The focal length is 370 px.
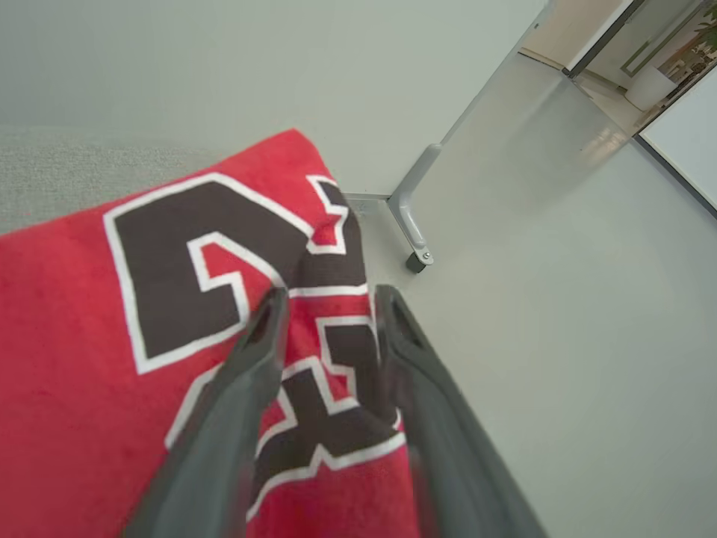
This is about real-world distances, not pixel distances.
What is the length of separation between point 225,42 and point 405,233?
0.583 m

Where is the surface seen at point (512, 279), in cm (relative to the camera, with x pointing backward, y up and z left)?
(-108.2, -3.0, -42.7)

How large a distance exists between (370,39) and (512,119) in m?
1.581

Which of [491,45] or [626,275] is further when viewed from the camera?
[626,275]

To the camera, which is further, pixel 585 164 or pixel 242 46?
pixel 585 164

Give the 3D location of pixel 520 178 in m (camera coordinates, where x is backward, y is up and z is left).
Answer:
(-1.525, 0.359, -0.633)

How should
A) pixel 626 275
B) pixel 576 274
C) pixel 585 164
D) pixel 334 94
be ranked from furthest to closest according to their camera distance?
pixel 585 164 > pixel 626 275 > pixel 576 274 > pixel 334 94

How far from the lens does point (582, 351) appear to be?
1023 millimetres

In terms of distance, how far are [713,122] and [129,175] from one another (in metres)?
3.505

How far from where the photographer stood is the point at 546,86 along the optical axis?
8.878 ft

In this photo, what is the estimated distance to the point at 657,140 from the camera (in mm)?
2852

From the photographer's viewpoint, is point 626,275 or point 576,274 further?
point 626,275

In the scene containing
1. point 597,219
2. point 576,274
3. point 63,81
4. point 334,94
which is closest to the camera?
point 63,81

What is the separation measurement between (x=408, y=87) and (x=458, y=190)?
24.07 inches

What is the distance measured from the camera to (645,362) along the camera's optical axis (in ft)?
3.655

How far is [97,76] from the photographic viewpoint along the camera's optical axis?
434 mm

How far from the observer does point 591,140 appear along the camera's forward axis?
7.732 feet

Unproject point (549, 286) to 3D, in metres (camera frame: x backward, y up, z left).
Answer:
(-1.145, -0.051, -0.556)

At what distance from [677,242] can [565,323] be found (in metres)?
1.301

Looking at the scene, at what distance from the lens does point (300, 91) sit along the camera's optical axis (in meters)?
0.591

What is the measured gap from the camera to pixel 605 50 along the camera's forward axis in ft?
11.039

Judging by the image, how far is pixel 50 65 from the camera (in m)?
0.398

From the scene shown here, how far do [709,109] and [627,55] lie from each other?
126.7 cm
